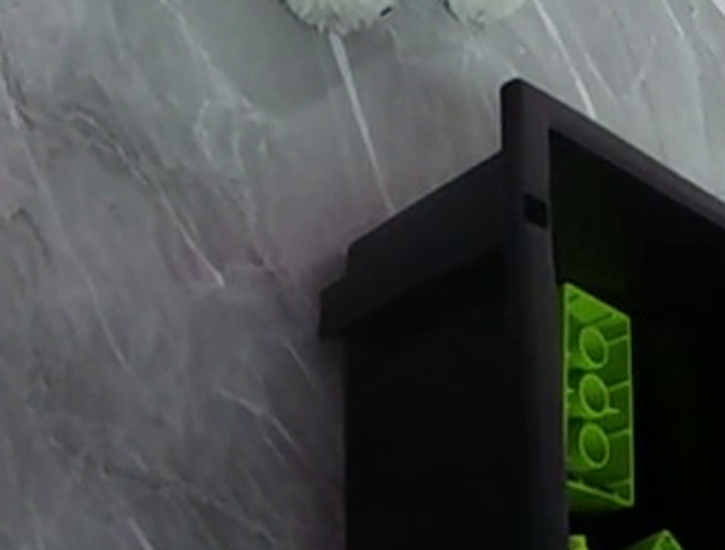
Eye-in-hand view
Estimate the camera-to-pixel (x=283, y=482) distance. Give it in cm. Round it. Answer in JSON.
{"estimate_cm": 23}
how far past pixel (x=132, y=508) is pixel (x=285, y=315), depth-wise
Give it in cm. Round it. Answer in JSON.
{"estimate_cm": 5}
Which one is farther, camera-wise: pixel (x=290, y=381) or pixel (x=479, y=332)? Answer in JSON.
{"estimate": "pixel (x=290, y=381)"}
